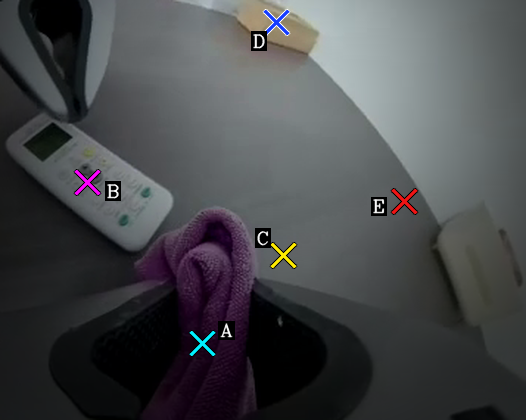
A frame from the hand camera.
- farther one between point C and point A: point C
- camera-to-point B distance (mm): 119
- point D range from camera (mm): 456
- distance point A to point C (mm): 134
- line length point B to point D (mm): 590
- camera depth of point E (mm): 445
